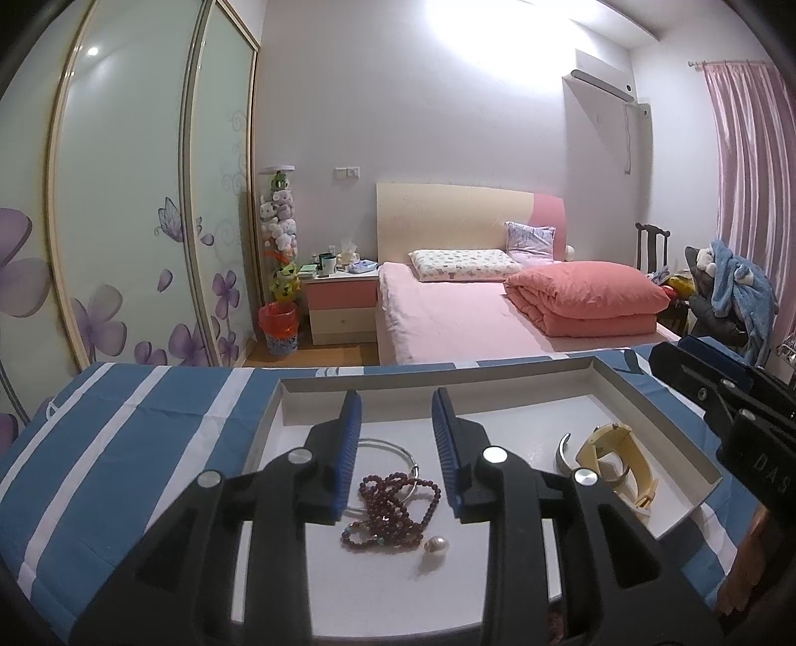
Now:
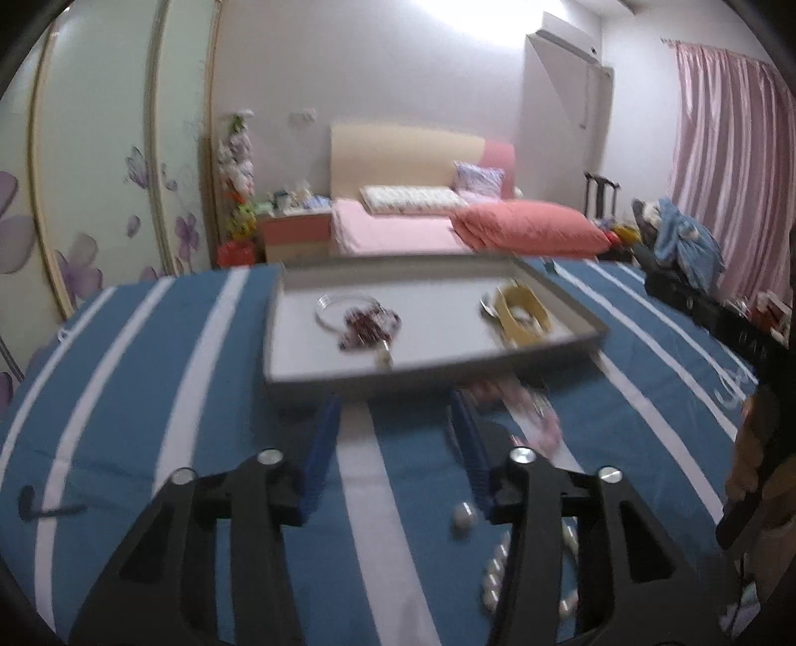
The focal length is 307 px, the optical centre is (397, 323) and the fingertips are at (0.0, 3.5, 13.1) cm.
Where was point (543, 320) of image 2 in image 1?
[644, 480]
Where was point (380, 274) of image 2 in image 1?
[414, 400]
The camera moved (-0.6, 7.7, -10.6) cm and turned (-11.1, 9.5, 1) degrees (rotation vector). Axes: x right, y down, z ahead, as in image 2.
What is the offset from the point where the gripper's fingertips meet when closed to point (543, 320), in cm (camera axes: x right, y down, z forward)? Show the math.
Match in image 1: (644, 480)
Lens distortion: too large to triangulate
Depth by eye ≈ 29.9 cm
Right of the camera ≈ 15.5 cm
Down from the camera ≈ -0.3 cm
From the fingertips = (right, down, depth) - fingertips = (15.5, -0.3, 29.9) - (0.0, 3.5, 13.1) = (15.5, -3.8, 16.8) cm
Would closing now pinch that exact spot? no
